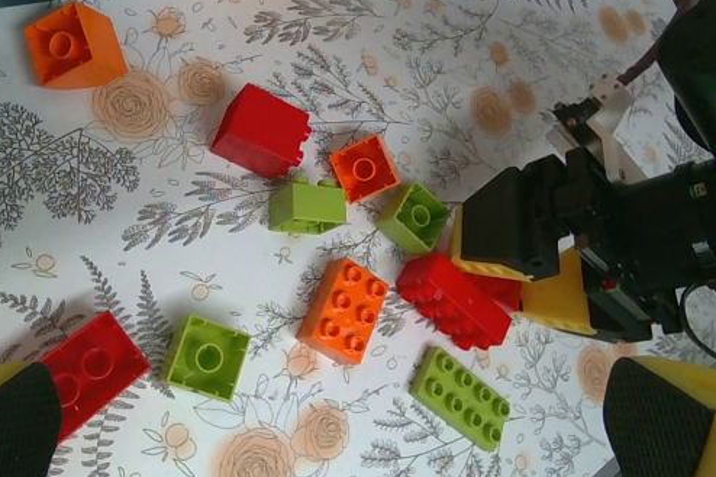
Once the picture is given a quarter turn to the right, is the orange lego at pixel (341,319) positioned higher or lower than the green brick at pixel (454,395)? Higher
If the orange lego at pixel (341,319) is tapped gently on its left side as the camera sees it, so it shifts a bit, are the green brick at pixel (454,395) and the orange lego at pixel (341,319) further apart or closer together afterwards? Closer together
If someone viewed this photo upside down, would the orange lego at pixel (341,319) look lower than the green brick at pixel (454,395) to them? Yes
